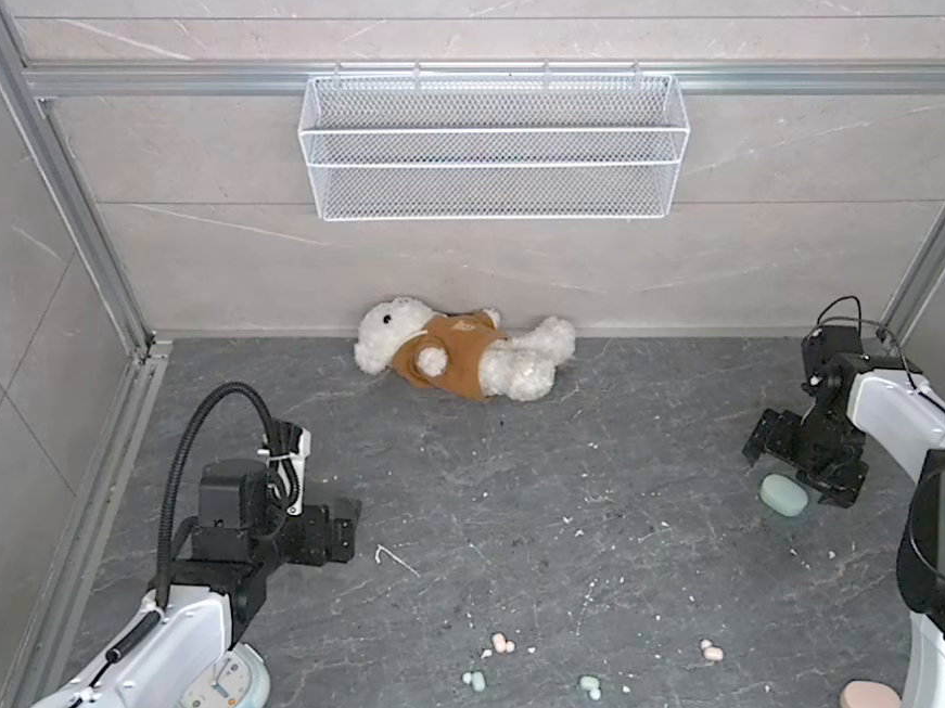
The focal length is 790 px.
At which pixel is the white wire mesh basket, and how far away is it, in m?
(410, 157), 0.958 m
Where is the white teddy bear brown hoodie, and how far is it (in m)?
(468, 350), 1.092 m
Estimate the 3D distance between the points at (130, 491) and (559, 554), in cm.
57.2
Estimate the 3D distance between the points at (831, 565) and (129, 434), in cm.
97.3
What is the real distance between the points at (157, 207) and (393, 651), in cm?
67.5
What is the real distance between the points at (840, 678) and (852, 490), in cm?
21.5
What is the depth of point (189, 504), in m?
1.044
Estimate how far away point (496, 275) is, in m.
1.183
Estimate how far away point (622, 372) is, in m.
1.184
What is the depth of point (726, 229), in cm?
112.0
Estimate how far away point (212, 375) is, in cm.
118.5
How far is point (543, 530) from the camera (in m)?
1.016
